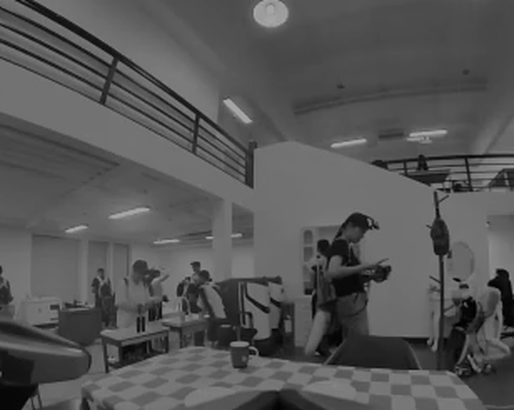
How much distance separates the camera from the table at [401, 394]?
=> 1.7 ft.
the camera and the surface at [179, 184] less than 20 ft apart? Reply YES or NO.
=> YES.
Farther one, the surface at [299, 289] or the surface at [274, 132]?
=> The surface at [274, 132].
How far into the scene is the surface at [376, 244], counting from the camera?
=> 11.8 ft.
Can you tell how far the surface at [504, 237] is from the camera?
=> 11.8 ft.
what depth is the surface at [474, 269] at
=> 9.7 ft.
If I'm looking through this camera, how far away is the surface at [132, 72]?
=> 10.1 ft.
